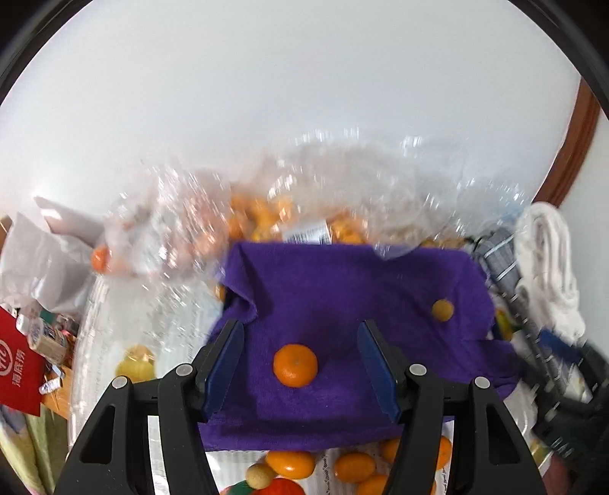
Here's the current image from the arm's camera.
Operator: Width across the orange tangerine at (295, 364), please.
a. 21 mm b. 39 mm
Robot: b
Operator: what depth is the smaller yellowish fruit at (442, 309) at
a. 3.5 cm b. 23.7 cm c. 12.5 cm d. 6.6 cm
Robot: b
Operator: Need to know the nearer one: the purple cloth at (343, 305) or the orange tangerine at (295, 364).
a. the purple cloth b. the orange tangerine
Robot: b
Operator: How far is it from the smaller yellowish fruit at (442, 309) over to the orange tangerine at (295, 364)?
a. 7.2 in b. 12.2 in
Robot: a
